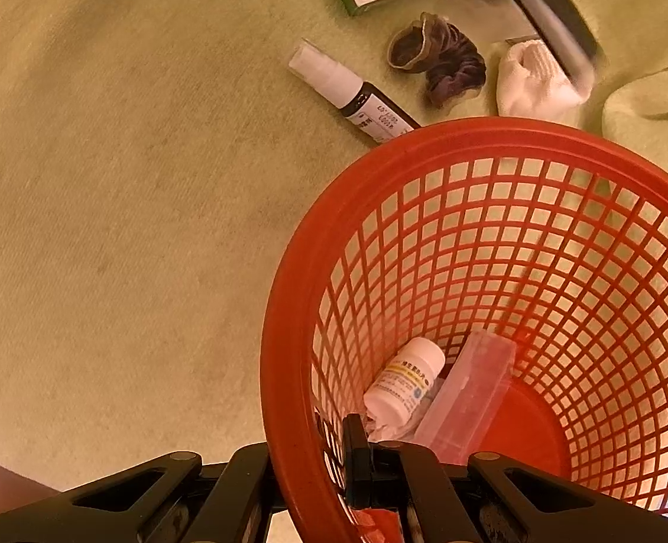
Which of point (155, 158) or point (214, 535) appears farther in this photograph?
point (155, 158)

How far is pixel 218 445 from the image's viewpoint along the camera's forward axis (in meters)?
0.199

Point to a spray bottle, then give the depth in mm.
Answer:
(353, 93), 194 mm

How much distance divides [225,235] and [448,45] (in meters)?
0.152

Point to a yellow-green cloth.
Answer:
[66, 175]

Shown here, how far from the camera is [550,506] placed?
0.065 meters

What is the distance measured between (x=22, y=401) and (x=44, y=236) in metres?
0.072

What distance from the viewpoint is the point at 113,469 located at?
173mm

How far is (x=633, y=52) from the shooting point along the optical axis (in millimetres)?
300

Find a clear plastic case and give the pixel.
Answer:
(468,400)

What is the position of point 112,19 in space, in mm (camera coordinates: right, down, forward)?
(-94, -112, 152)

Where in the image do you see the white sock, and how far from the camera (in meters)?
(534,81), 0.237 meters

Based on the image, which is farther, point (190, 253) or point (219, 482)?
point (190, 253)

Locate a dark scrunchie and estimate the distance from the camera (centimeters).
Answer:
(442,64), 21.7 centimeters

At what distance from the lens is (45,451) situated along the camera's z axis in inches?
6.14

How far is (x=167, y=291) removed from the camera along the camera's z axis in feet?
0.591

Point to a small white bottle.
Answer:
(405, 376)

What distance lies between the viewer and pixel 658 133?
0.944ft

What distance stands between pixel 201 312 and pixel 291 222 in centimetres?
5.8

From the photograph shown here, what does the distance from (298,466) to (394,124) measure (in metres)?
0.176

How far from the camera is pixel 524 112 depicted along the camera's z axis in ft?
0.809

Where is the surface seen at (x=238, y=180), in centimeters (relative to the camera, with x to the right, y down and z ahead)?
(-4.2, -4.1, 19.0)
